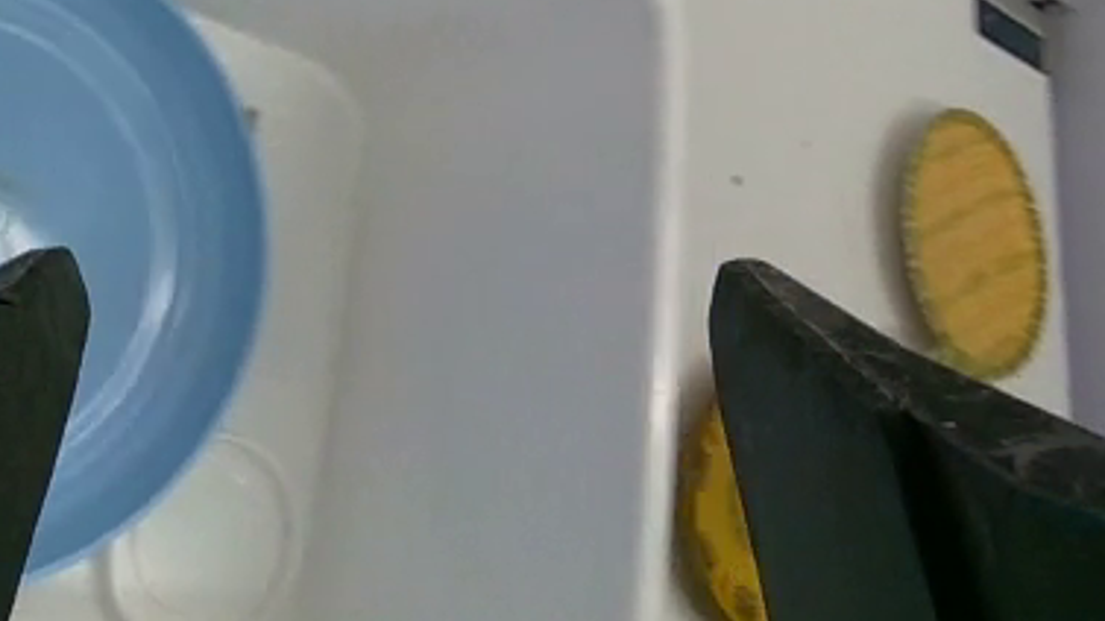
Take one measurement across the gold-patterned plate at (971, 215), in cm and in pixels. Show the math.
Physical size ≈ 17.4 cm
Opposite edges: (941, 115), (1005, 373)
Size in the image = √((1005 - 941)² + (373 - 115)²) = 266 px
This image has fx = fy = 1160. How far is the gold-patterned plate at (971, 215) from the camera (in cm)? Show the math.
Distance = focal length × physical size / size in the image = 1160 × 17.4 / 266 = 75.9 cm
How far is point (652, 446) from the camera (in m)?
0.317
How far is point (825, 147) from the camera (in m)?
0.696
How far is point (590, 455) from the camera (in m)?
0.333
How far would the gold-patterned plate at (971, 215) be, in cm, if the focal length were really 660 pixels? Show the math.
Distance = focal length × physical size / size in the image = 660 × 17.4 / 266 = 43.2 cm
